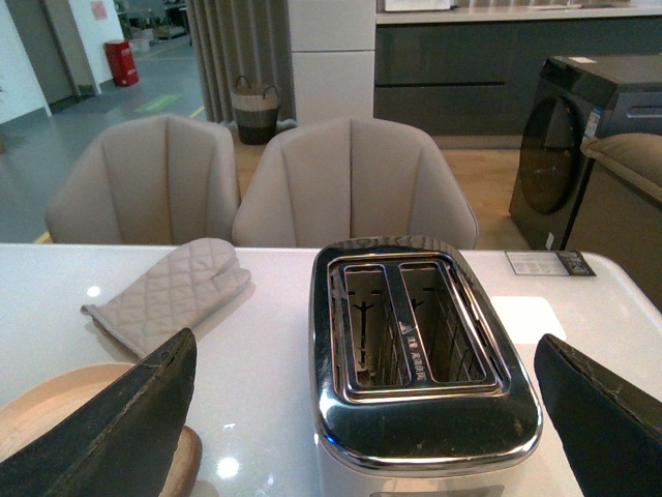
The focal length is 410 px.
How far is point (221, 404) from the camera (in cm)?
49.7
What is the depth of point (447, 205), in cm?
84.8
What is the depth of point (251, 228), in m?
0.84
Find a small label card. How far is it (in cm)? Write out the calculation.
Position in the image: (528, 263)
Edges: (510, 264), (587, 264)
Span in the image = 587 - 510 = 77 px
Actual span ≈ 13.6 cm
Distance from the camera = focal length × actual span / span in the image = 410 × 13.6 / 77 = 72.4 cm
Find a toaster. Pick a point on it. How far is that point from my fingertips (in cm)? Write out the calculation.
Where the fingertips would meet: pixel (363, 345), depth ≈ 10.0 cm
Toaster: pixel (426, 406), depth ≈ 26.8 cm
Forward = object depth - fingertip depth = 26.8 - 10.0 = 16.8 cm
Right of the fingertips ≈ 5.4 cm
Down from the fingertips ≈ 7.8 cm
Straight-line distance = √(forward² + right² + down²) = √(16.8² + 5.4² + 7.8²) = 19.3 cm
